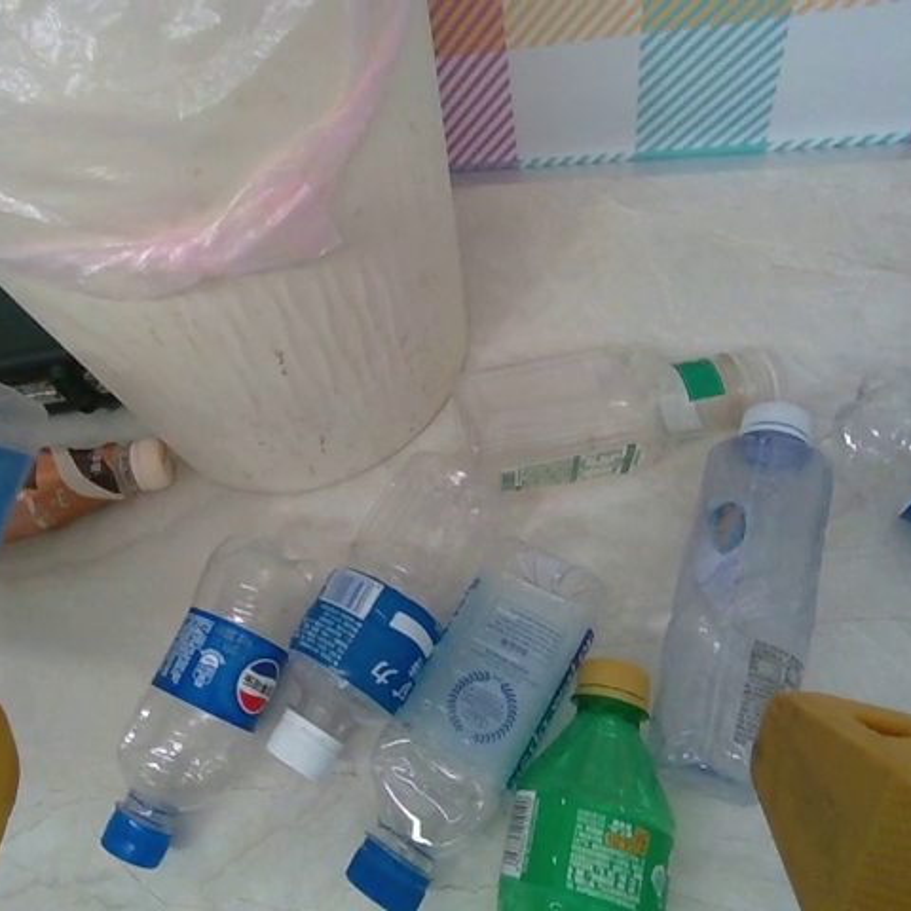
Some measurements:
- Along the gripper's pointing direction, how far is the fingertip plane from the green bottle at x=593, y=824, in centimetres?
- 11.6 cm.
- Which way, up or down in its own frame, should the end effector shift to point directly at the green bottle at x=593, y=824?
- Down.
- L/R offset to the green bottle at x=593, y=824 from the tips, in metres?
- Right: 0.079 m.
